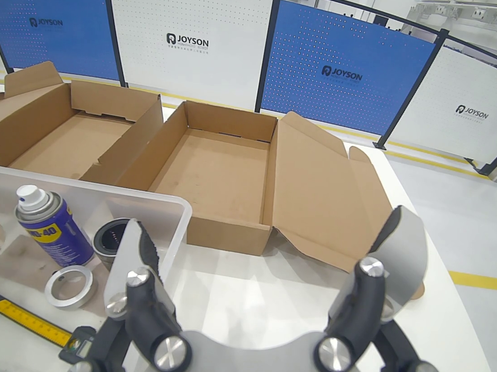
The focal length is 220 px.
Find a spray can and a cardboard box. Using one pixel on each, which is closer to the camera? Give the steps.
Spray can: pixel (43, 214), depth ~ 19.4 cm
Cardboard box: pixel (248, 173), depth ~ 43.5 cm
Compare the depths: 19.4 < 43.5
Closer: spray can
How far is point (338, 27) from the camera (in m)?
1.76
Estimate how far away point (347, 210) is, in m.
0.38
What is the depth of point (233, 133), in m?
0.51
